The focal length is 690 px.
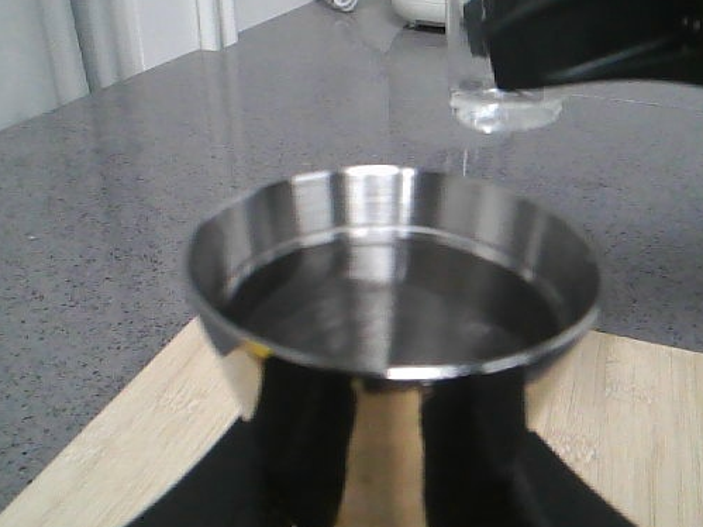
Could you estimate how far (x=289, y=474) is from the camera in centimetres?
7.4

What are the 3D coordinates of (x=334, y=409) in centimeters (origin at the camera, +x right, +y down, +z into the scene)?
(-0.1, 1.3, 6.2)

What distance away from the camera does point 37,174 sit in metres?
0.545

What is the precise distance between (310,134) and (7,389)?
1.182ft

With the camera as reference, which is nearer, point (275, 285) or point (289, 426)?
point (289, 426)

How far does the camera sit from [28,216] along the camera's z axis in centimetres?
48.6

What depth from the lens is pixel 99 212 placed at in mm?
493

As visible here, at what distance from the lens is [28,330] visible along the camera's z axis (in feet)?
1.234

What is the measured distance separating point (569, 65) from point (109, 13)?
2.055 ft

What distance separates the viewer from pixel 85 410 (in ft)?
1.067

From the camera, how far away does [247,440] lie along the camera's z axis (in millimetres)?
91

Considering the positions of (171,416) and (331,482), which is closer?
(331,482)

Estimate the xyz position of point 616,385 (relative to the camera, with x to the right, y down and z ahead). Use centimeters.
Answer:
(12.0, 5.5, 31.4)

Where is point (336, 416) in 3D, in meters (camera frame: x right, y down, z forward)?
(-0.001, 0.013, 0.062)

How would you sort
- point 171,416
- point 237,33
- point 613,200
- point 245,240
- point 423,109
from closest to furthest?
point 245,240 < point 171,416 < point 613,200 < point 423,109 < point 237,33

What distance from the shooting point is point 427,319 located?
0.097 meters

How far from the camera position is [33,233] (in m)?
0.465

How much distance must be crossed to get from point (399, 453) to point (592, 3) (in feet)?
0.647

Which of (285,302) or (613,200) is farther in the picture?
(613,200)

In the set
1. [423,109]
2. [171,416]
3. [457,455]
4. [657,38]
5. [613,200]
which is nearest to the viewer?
[457,455]

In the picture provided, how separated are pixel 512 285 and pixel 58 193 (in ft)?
1.606

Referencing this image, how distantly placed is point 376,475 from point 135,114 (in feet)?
2.130

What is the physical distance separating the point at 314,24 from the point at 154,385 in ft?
2.617
